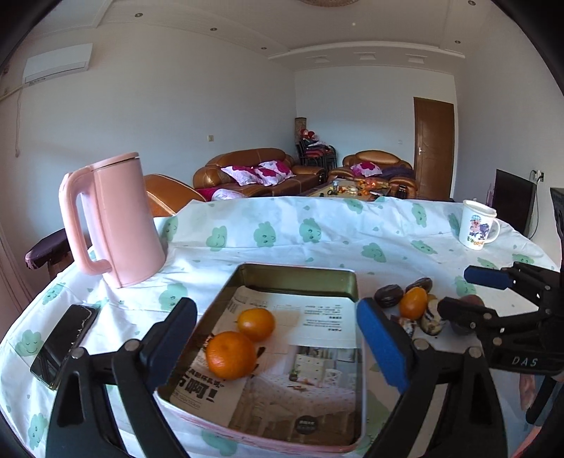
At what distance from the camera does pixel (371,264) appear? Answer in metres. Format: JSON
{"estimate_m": 0.340}

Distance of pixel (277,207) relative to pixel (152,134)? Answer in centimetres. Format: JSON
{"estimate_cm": 237.0}

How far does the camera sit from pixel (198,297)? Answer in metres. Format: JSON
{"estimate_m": 0.280}

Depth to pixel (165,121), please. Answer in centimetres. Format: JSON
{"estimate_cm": 205.3}

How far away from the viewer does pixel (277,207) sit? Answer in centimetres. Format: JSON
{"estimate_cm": 46.7}

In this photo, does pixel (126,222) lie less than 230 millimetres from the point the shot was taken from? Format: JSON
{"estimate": false}

